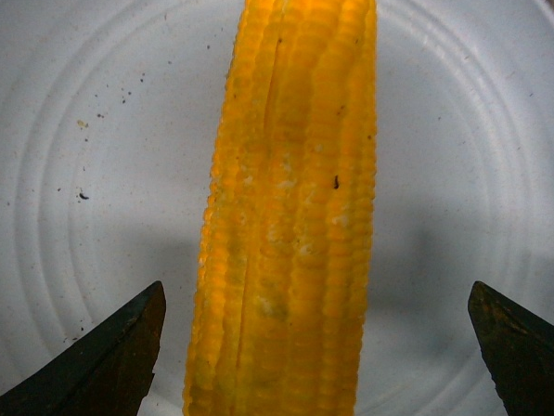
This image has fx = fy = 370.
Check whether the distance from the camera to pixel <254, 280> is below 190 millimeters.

yes

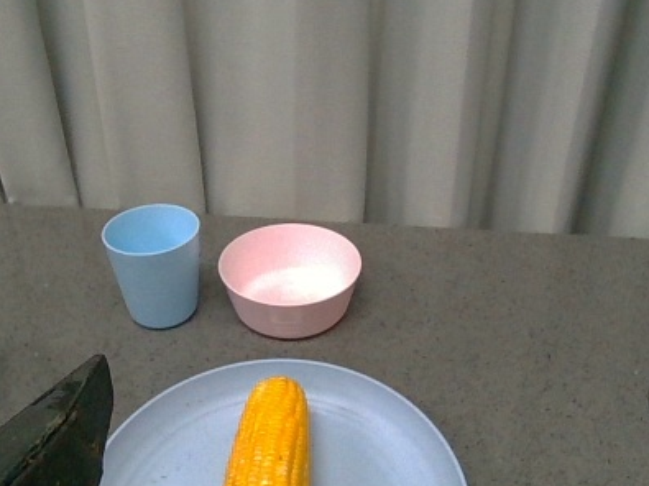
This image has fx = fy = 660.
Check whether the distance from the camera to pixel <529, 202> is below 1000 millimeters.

yes

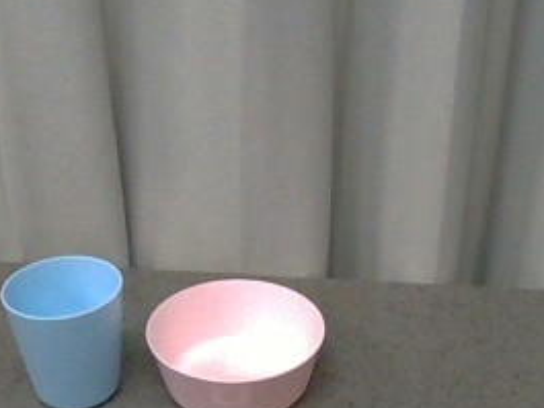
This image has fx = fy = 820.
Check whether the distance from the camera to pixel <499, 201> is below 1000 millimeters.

yes

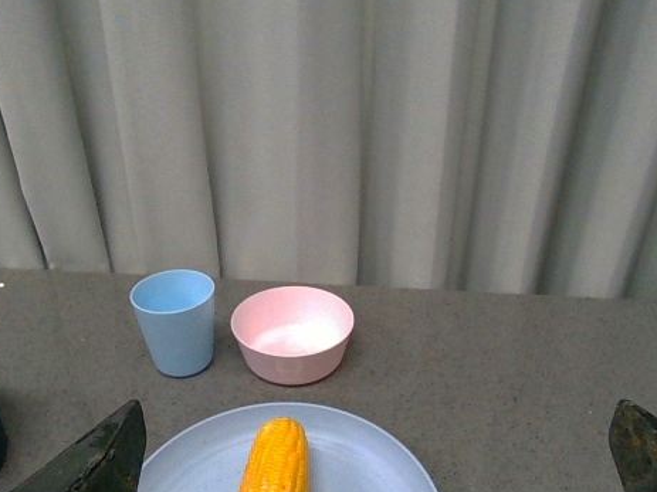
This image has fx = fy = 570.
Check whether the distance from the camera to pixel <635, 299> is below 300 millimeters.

no

